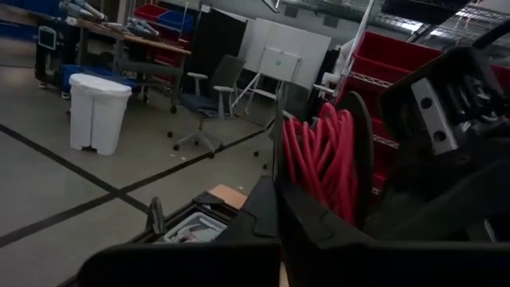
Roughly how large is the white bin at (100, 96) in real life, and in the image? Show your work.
True span: about 61.3 cm
Edges: (83, 147), (102, 79)
Span in the image = sqrt((102 - 83)^2 + (147 - 79)^2) = 71 px
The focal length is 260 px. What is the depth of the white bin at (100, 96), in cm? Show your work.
Depth = focal length * true span / span in the image = 260 * 61.3 / 71 = 224.5 cm
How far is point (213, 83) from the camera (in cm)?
287.2
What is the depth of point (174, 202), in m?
1.94
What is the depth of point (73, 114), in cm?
211.0
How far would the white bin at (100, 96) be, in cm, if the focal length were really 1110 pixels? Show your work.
Depth = focal length * true span / span in the image = 1110 * 61.3 / 71 = 958.4 cm
